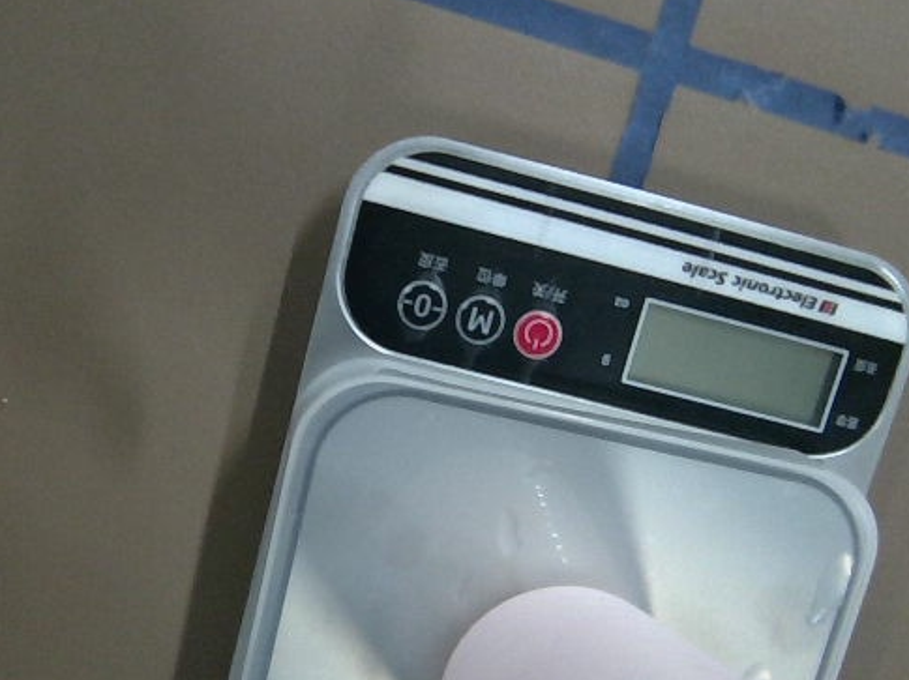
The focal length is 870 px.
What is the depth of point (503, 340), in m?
0.212
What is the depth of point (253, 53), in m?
0.217
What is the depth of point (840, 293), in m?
0.215
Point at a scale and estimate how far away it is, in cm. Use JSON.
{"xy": [574, 379], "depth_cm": 21.5}
